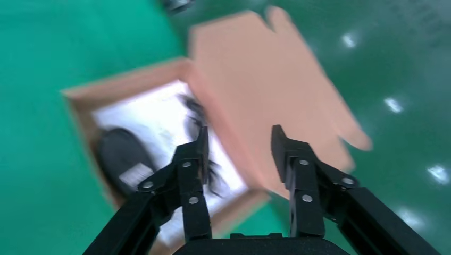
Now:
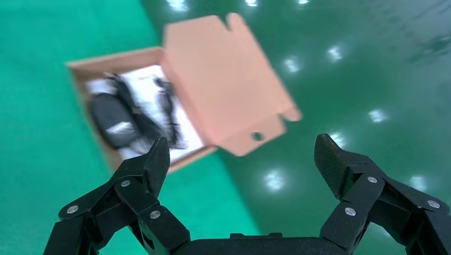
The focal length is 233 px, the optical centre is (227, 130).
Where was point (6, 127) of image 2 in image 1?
out of view
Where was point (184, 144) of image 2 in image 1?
[223, 187]
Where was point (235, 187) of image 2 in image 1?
hidden
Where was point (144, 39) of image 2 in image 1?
[166, 47]
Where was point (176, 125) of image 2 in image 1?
[211, 163]
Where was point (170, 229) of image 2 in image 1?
on the gripper
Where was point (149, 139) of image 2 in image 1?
hidden
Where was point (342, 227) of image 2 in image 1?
on the gripper
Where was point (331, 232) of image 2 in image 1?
on the gripper
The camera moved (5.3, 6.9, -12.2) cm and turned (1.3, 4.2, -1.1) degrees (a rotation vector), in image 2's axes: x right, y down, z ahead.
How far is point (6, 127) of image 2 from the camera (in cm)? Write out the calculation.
Match in image 1: out of view, so can't triangulate
Estimated depth: about 36.8 cm
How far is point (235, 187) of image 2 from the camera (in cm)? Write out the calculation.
Match in image 1: hidden, so can't triangulate
Estimated depth: about 48.4 cm
